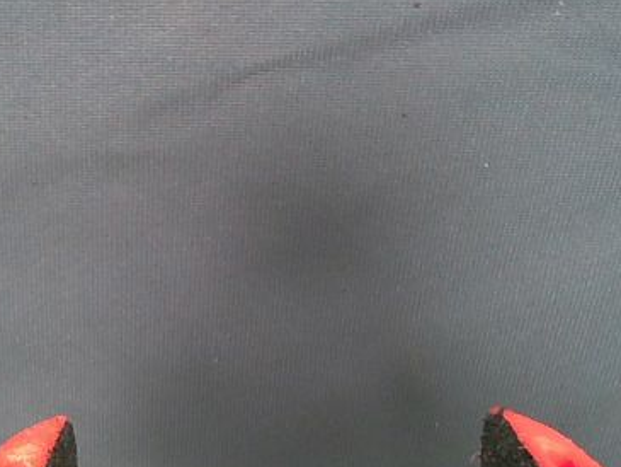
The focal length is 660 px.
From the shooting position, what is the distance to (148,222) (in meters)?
0.161

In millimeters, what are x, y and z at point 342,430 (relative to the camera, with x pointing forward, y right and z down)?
(181, 9, 54)

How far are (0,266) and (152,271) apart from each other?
0.040 metres

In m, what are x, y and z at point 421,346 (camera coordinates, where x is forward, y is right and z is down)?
(0.175, 0.028, 0.030)

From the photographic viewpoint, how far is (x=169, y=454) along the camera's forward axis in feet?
0.594

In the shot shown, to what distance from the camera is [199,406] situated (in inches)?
6.97

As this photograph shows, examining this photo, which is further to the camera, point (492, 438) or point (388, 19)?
point (388, 19)

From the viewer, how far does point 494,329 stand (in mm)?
174

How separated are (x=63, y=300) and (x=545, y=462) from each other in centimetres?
12.5

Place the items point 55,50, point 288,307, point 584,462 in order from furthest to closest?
point 288,307 → point 55,50 → point 584,462

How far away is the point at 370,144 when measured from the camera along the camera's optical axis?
15.9 cm

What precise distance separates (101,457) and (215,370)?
45 mm

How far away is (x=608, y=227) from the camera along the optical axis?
0.168 m

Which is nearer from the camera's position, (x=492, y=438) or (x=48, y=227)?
(x=492, y=438)

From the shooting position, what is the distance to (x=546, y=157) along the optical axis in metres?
0.162

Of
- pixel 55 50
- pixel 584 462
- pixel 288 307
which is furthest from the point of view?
pixel 288 307

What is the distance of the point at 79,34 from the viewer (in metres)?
0.147

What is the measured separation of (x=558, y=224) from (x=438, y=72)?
0.048 m

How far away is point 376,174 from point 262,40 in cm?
4.1

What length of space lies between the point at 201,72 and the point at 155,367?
0.256 ft

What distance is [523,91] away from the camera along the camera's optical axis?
15.7 centimetres

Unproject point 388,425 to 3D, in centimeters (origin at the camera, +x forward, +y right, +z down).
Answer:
(18.1, 2.1, 5.2)

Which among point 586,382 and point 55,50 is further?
point 586,382
